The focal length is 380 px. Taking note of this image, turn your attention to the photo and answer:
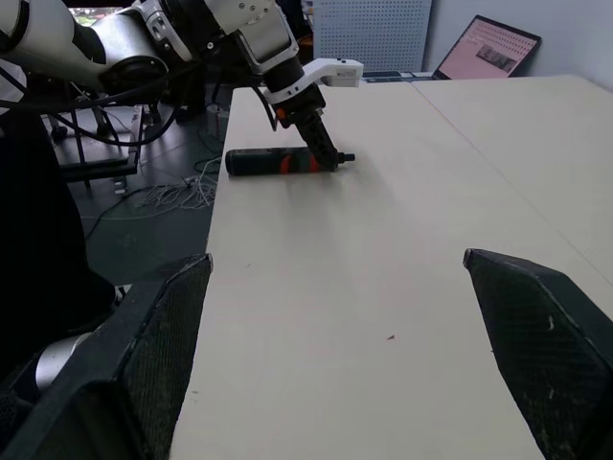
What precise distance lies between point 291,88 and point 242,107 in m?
0.307

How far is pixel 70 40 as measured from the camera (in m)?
0.306

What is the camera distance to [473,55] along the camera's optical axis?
1.206 m

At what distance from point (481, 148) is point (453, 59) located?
937 millimetres

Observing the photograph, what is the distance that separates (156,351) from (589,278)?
40.9 cm

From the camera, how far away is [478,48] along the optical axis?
3.913 ft

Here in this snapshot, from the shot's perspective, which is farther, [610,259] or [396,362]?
[610,259]

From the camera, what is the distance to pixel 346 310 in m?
0.321

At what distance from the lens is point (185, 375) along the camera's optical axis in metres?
0.081

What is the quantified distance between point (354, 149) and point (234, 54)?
9.53 inches

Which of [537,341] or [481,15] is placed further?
[481,15]

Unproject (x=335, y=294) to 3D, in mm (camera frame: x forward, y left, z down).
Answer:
(336, -29, 54)

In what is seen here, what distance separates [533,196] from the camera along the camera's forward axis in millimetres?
457

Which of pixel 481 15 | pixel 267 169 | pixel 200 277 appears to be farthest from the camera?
pixel 481 15

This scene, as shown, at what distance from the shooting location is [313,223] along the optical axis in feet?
1.376

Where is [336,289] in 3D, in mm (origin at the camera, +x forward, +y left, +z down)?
(341, -30, 50)

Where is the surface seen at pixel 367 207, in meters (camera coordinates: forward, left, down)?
(0.443, -0.076, -0.032)

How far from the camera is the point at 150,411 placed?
2.51 inches

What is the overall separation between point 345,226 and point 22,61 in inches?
12.84

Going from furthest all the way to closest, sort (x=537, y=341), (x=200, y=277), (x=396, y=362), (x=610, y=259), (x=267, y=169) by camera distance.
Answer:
(x=267, y=169)
(x=610, y=259)
(x=396, y=362)
(x=200, y=277)
(x=537, y=341)

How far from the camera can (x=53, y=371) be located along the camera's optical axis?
14.70 inches

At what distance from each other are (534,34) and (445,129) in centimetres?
62.8
